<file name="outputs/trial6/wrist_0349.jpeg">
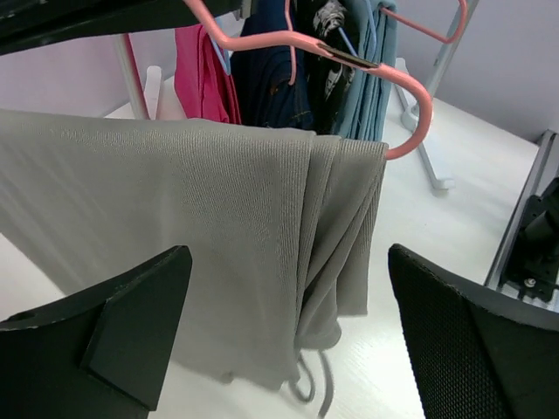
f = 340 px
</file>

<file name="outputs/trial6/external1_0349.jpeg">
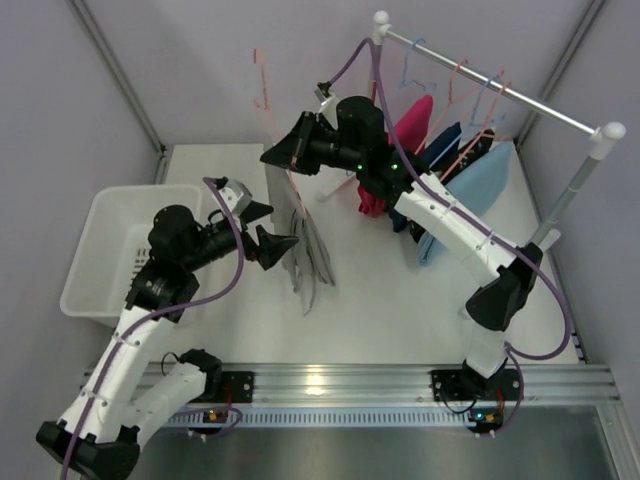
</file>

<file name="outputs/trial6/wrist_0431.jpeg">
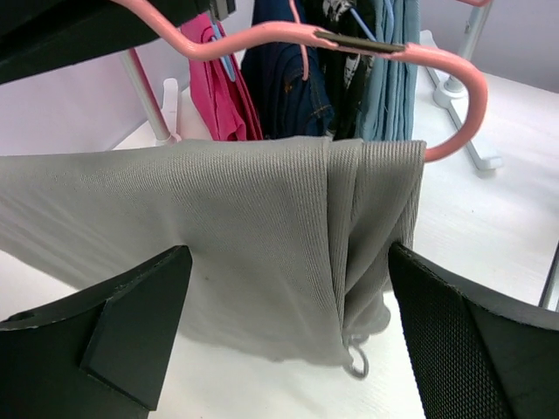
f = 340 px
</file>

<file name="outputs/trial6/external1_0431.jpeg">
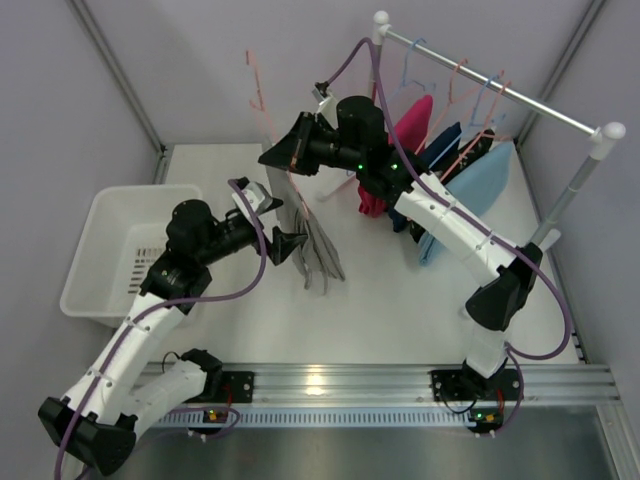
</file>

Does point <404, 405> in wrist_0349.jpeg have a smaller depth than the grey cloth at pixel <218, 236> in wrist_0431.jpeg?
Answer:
no
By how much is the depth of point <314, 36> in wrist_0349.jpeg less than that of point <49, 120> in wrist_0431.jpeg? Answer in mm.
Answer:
122 millimeters
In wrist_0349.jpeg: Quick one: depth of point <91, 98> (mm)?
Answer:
622 millimeters
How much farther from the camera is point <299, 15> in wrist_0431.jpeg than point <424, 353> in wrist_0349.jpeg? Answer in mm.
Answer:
250 millimeters
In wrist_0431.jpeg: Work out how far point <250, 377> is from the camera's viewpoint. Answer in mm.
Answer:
403 millimeters
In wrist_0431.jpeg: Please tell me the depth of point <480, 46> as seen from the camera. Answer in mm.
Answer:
691 millimeters
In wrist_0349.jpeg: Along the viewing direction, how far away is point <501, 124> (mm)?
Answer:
759 millimeters
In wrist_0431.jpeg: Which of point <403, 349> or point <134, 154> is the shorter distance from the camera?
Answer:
point <134, 154>
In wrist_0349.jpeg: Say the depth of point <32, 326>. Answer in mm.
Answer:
63 millimeters
